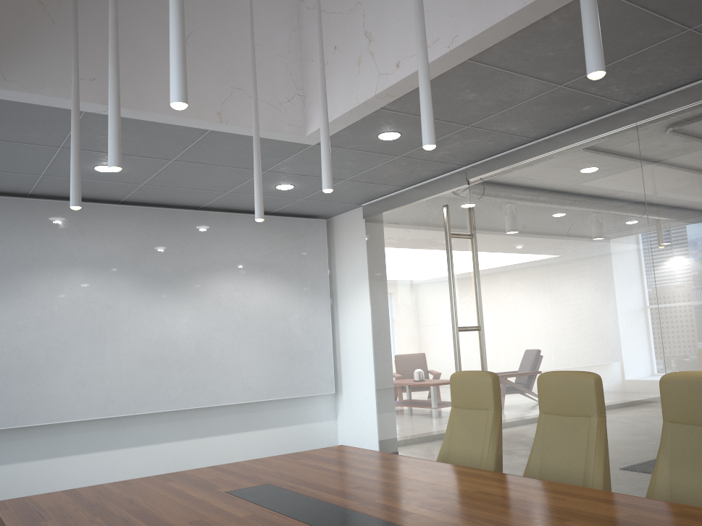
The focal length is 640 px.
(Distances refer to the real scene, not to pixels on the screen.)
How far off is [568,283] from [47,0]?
15.9 ft

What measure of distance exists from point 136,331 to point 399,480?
16.3 ft

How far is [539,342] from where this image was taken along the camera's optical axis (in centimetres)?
620

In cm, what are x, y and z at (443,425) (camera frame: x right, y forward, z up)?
(105, 730, -185)

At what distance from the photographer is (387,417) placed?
816cm

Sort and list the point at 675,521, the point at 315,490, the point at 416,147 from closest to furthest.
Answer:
the point at 675,521, the point at 315,490, the point at 416,147

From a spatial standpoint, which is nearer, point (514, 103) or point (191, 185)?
point (514, 103)

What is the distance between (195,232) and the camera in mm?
8147

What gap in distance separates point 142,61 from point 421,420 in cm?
498

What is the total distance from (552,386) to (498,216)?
10.0 feet

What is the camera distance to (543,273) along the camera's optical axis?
6175mm

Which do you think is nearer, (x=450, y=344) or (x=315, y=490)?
(x=315, y=490)

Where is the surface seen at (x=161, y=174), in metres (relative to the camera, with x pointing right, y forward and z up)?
(-1.97, 6.69, 0.92)

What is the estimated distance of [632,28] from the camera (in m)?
4.02

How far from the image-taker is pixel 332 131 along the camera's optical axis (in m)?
5.60

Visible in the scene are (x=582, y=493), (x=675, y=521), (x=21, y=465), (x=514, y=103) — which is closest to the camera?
(x=675, y=521)

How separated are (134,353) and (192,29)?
3954 mm

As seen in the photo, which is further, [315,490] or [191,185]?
[191,185]

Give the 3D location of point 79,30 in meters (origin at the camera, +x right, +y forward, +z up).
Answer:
(-1.98, 4.70, 1.70)

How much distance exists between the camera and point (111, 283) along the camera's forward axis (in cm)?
749

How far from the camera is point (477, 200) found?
693cm

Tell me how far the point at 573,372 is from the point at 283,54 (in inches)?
144

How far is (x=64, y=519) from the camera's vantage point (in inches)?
120
